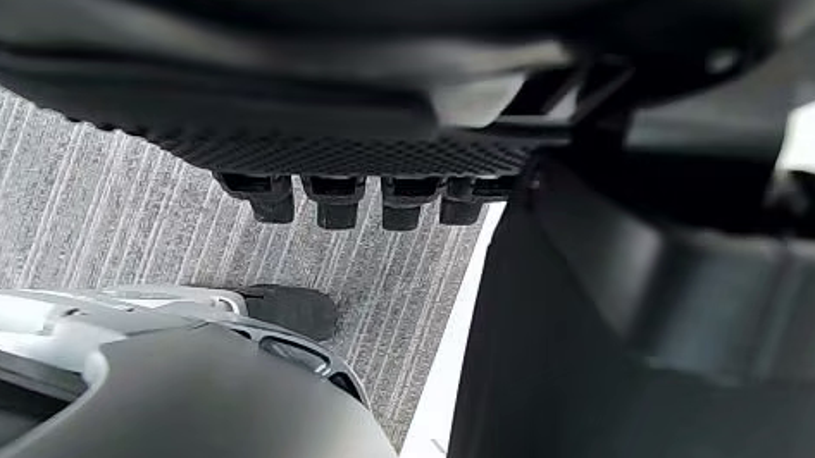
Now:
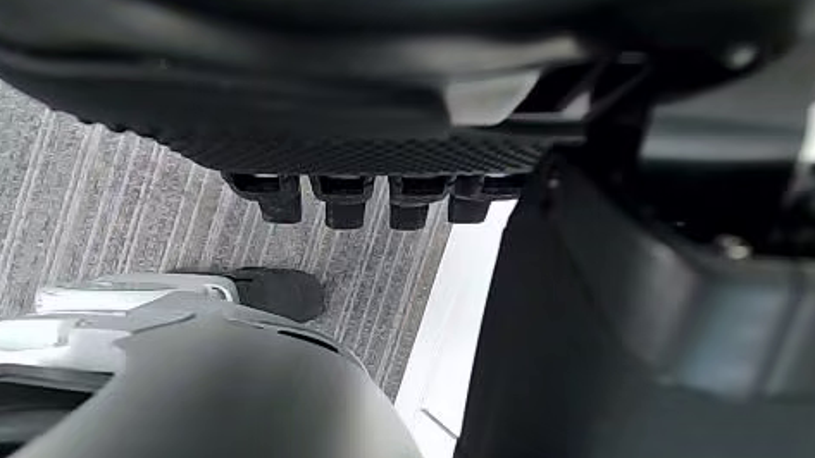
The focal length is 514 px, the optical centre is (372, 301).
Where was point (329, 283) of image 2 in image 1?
[344, 303]
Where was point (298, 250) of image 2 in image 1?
[313, 269]
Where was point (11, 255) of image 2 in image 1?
[33, 266]
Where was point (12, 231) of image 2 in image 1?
[37, 243]
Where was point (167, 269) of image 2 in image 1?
[182, 283]
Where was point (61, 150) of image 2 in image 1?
[87, 166]
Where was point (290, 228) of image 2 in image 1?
[302, 242]
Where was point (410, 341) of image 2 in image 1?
[427, 367]
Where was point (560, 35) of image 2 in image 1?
on the gripper
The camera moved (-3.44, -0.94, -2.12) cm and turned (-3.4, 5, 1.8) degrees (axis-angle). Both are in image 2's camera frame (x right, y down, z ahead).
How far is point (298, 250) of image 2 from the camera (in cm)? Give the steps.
In image 1: (313, 269)
Lens distortion: small
With the camera's turn undone = (313, 269) rotated by (3.4, -5, -1.8) degrees = (265, 240)
Parallax in x = 265 - 298 = -33 px
Pixels from centre = 265 - 372 = -107 px
Depth = (focal length * move right - pixels from centre * move ahead) / parallax = (514 * (-3.44) - (-107) * (-2.12)) / (-33) = (-1768.16 - 226.84) / (-33) = -1995 / (-33) = 60.5 cm
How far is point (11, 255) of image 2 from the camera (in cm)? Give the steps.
In image 1: (33, 266)
Lens distortion: small
With the camera's turn undone = (33, 266) rotated by (3.4, -5, -1.8) degrees = (-39, 244)
Parallax in x = -39 - 11 = -50 px
Pixels from centre = -39 - 372 = -411 px
Depth = (focal length * move right - pixels from centre * move ahead) / parallax = (514 * (-3.44) - (-411) * (-2.12)) / (-50) = (-1768.16 - 871.32) / (-50) = -2639.48 / (-50) = 52.8 cm
